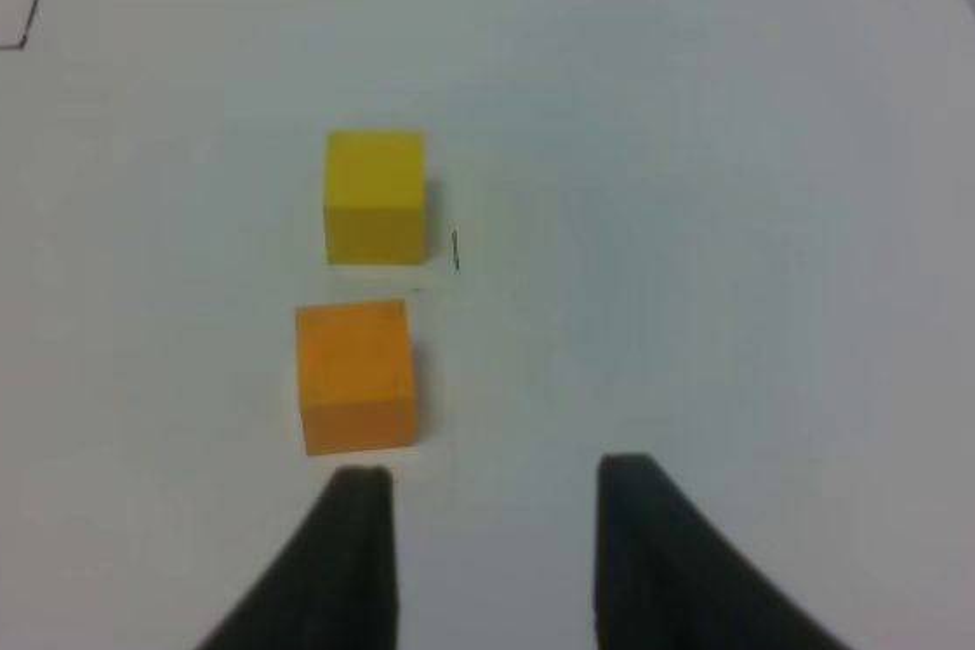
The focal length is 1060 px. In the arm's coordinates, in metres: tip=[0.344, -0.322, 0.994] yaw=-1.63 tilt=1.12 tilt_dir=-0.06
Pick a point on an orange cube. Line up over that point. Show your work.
Orange cube: pixel (355, 376)
Going straight down, the gripper lands: below the image
Offset right in the image ~ -0.027 m
Offset up in the image ~ 0.148 m
Image right, in the arm's axes = (cos(yaw), sin(yaw)) = (cos(-1.63), sin(-1.63)) = (-0.059, -0.998)
Image up, in the arm's axes = (-sin(yaw), cos(yaw)) = (0.998, -0.059)
Move = offset right * image right + offset up * image up = -0.027 * (-0.059, -0.998) + 0.148 * (0.998, -0.059) = (0.149, 0.018) m
Goal = tip + move = (0.344, -0.322) + (0.149, 0.018) = (0.493, -0.304) m
Length of the move = sqrt(0.149**2 + 0.018**2) = 0.150 m
Already lined up (within 0.02 m)? 0.150 >= 0.02, so no
